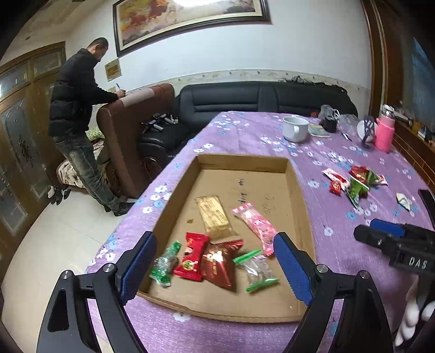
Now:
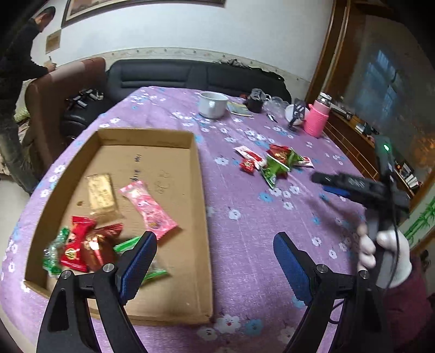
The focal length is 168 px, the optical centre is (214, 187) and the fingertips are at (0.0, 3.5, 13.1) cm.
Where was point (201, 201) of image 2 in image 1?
[307, 220]
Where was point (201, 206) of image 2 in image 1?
[307, 224]
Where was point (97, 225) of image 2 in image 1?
[212, 240]
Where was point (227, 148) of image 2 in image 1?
[316, 171]
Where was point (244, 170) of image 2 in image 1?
[333, 191]
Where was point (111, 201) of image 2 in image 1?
[225, 220]
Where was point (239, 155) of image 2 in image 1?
[327, 178]
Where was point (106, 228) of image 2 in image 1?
[226, 243]
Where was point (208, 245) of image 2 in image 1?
[316, 256]
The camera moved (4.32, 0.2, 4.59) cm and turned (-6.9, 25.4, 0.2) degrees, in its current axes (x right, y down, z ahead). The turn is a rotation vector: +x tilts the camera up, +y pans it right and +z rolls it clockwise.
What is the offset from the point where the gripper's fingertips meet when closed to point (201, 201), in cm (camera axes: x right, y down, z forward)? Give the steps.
In image 1: (307, 220)
Lens distortion: too large to triangulate
Estimated depth: about 19.7 cm
Right of the camera = (x - centre x) * depth / focal length = (201 - 214) * 19.7 / 168 = -1.5 cm
Down from the camera = (y - centre y) * depth / focal length = (201 - 187) * 19.7 / 168 = 1.6 cm
From the fingertips = (right, down, depth) - fingertips = (-1.5, 1.6, 19.7) - (0.0, 3.5, 13.1) = (-1.5, -1.9, 6.6) cm
Between the fingers? no
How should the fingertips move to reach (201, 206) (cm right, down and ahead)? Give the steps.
In image 1: (307, 224)
Lens distortion: too large to triangulate
Estimated depth: about 19.3 cm
Right of the camera = (x - centre x) * depth / focal length = (201 - 214) * 19.3 / 168 = -1.5 cm
Down from the camera = (y - centre y) * depth / focal length = (206 - 187) * 19.3 / 168 = 2.2 cm
From the fingertips = (right, down, depth) - fingertips = (-1.5, 2.2, 19.3) - (0.0, 3.5, 13.1) = (-1.5, -1.3, 6.2) cm
Between the fingers? no
